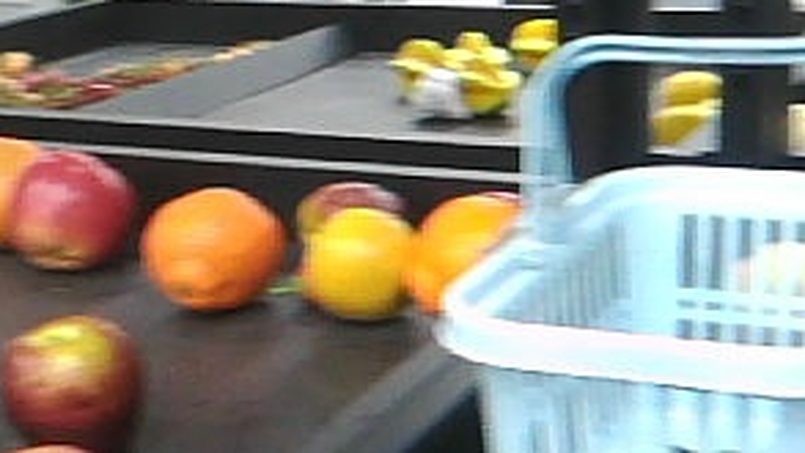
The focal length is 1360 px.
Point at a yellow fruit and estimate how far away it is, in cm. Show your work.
Pixel: (353, 264)
Edges: (348, 319), (362, 210)
Size in pixels = √((362 − 348)² + (319 − 210)²) = 110 px
True size ≈ 7.9 cm
Distance from the camera = focal length × true size ÷ size in pixels = 1360 × 7.9 ÷ 110 = 97.7 cm
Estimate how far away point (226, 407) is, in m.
0.861
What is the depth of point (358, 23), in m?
2.006
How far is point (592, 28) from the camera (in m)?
1.045
